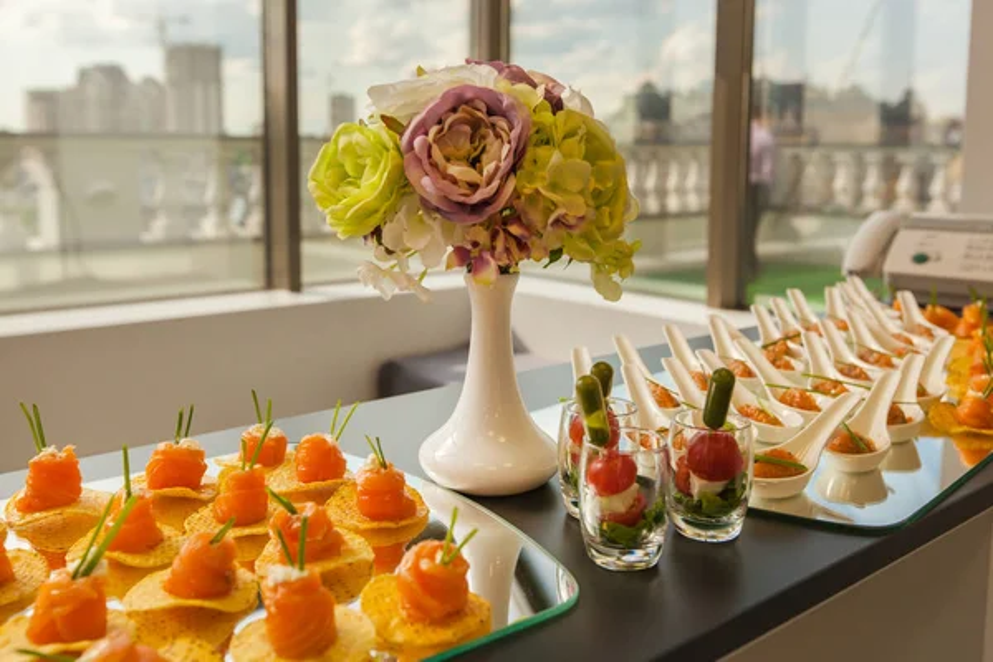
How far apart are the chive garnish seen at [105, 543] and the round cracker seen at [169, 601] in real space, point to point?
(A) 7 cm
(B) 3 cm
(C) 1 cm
A

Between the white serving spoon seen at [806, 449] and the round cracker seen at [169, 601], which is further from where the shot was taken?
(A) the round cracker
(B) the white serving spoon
B

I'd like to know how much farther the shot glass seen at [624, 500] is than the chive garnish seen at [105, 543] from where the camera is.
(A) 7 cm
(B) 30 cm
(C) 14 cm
C

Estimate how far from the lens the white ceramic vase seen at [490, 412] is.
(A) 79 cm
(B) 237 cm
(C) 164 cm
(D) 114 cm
D

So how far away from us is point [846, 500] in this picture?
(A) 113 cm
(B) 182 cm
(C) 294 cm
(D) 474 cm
A

